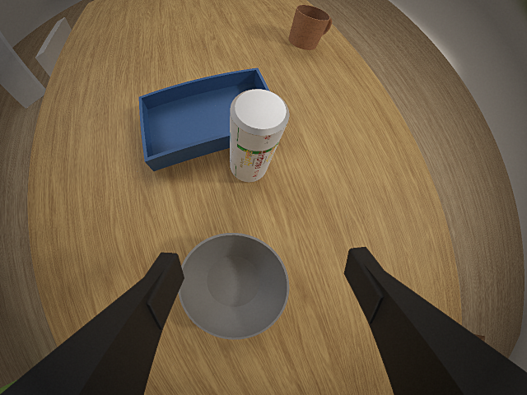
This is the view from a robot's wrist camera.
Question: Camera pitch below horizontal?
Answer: ~74 degrees

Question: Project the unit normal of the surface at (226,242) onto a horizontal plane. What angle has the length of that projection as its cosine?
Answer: ~26 degrees

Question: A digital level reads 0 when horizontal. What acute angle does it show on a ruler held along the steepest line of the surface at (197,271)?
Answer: ~58 degrees

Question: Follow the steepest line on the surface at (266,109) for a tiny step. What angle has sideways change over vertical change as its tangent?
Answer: ~90 degrees

